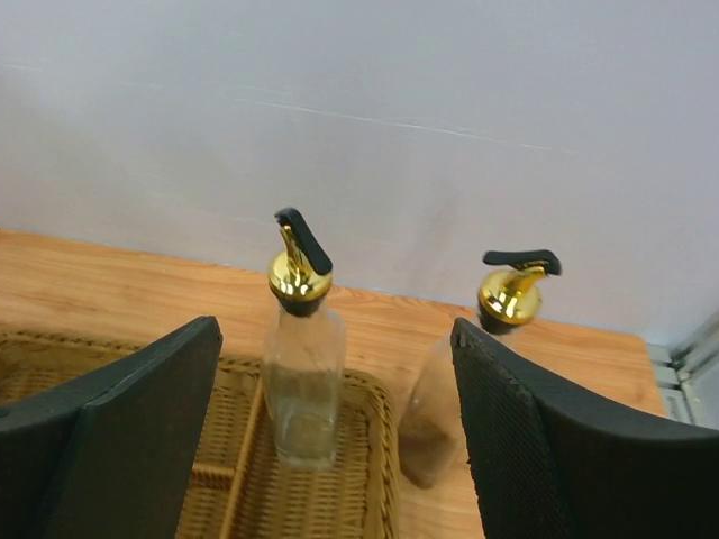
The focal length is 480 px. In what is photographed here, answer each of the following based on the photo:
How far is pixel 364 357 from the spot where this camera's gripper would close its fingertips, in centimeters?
40.0

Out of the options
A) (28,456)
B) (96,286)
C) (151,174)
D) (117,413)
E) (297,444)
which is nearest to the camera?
(28,456)

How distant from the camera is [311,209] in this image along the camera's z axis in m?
0.52

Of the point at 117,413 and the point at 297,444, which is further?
the point at 297,444

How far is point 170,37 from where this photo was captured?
39.5cm

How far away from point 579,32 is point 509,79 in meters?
0.06

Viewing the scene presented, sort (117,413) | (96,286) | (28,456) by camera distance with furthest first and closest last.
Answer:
(96,286) → (117,413) → (28,456)

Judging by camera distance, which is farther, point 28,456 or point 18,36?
point 18,36

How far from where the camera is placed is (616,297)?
55.5 centimetres

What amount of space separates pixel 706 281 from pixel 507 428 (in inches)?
21.54

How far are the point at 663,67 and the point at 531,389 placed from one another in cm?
38.2

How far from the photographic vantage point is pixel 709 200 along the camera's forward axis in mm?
445

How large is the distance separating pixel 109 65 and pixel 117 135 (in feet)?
0.25

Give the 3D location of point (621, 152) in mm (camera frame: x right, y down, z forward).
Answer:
(227, -102, 421)

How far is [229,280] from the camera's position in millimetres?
591

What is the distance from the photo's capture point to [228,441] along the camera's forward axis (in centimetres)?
45.7

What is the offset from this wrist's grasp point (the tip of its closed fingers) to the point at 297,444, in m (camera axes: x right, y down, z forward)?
(-0.042, 0.125, 0.247)

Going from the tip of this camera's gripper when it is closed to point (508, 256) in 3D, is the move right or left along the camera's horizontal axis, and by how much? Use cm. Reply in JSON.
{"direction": "right", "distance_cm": 8.9}

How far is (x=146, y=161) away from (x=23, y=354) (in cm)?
22.5

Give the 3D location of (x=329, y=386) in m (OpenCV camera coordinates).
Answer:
(-0.021, 0.080, 0.329)

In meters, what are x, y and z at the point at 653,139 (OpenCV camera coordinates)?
(0.247, -0.109, 0.409)

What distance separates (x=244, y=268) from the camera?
23.76 inches

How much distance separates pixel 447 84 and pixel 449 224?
6.08 inches

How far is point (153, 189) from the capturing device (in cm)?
52.5

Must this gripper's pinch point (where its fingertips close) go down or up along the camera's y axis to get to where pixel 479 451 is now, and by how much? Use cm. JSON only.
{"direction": "down", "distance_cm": 2.4}

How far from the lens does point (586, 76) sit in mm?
377

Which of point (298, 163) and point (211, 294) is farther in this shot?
point (211, 294)
